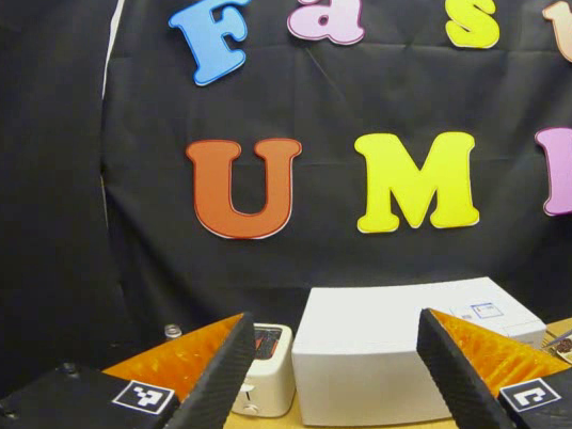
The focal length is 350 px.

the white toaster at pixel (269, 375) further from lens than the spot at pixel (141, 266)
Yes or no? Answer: No
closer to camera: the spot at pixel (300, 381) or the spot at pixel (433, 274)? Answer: spot at pixel (300, 381)
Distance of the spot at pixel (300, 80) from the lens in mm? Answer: 845
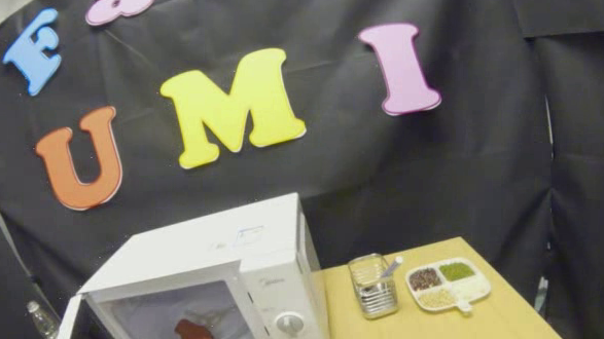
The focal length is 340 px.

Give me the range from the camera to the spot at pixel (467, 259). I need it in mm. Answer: 672
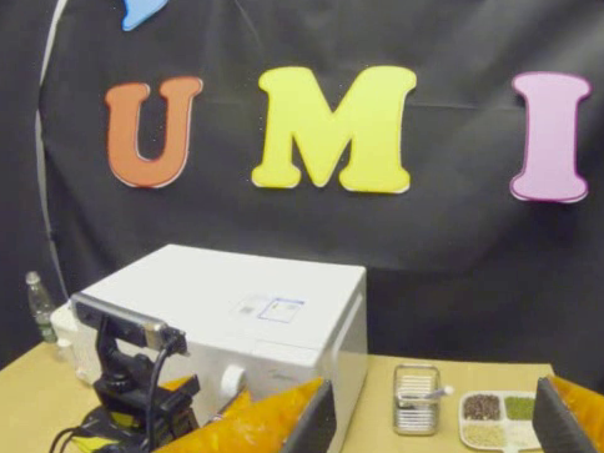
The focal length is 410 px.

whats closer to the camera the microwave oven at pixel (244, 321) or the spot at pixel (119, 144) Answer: microwave oven at pixel (244, 321)
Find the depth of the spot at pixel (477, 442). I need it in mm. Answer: 496
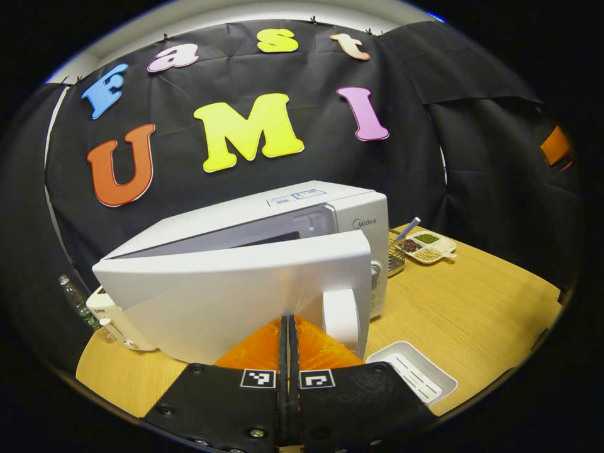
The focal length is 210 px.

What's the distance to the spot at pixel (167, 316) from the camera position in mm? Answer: 149
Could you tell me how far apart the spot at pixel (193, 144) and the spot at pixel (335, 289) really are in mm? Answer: 656
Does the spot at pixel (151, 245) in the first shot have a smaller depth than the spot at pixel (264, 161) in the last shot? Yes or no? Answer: No
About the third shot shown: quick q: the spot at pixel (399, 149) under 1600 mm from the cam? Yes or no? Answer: Yes
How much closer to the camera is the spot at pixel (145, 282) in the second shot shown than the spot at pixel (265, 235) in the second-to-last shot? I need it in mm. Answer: 515
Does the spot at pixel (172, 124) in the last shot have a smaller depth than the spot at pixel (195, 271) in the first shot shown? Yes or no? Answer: Yes
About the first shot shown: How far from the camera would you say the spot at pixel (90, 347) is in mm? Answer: 769
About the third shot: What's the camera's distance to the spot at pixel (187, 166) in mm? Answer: 980
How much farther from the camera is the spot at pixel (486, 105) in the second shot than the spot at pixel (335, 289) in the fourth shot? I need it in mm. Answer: 704
